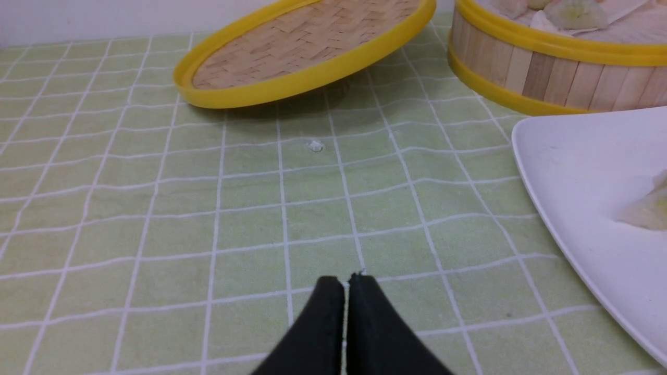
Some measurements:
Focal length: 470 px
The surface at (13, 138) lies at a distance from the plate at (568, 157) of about 47.0 cm.
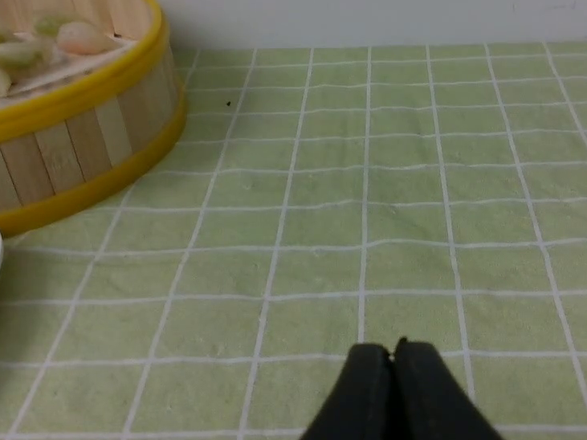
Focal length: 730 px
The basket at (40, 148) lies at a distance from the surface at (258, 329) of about 16.3 cm.
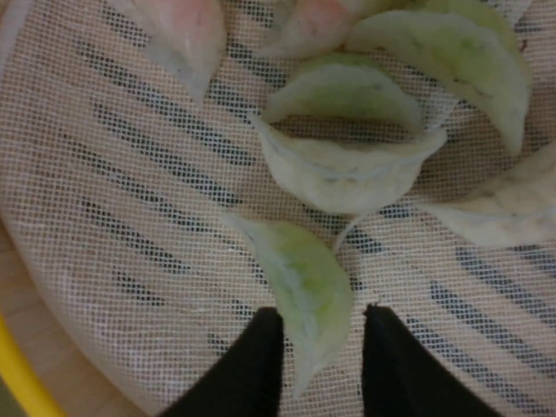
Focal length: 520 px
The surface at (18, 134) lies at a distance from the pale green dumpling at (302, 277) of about 9.8 cm.
